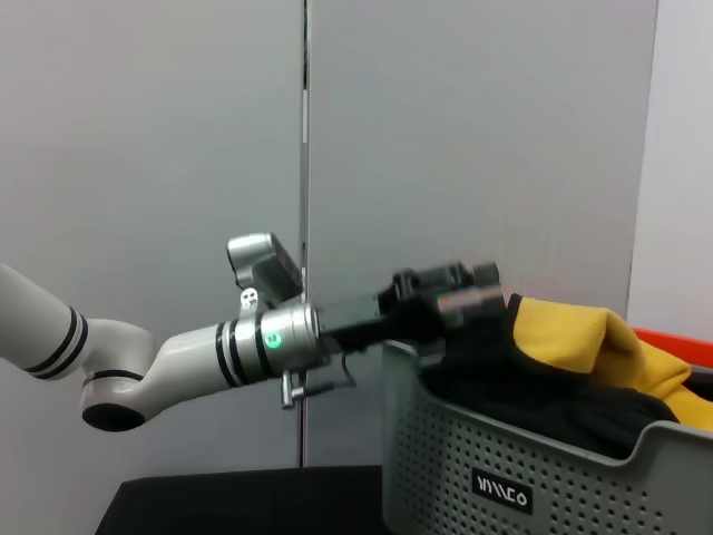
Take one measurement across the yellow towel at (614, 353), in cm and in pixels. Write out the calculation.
Real size ≈ 14.9 cm
Opposite edges: (516, 311), (682, 382)
Size in pixels = √((682 - 516)² + (382 - 311)²) = 181 px
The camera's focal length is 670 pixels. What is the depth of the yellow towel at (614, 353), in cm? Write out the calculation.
Depth = focal length × real size / size in pixels = 670 × 14.9 / 181 = 55.2 cm
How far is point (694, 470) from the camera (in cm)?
40.5
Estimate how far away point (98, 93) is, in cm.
66.9
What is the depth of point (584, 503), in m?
0.466
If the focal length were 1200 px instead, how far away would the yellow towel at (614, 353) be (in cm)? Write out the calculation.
Depth = focal length × real size / size in pixels = 1200 × 14.9 / 181 = 98.8 cm
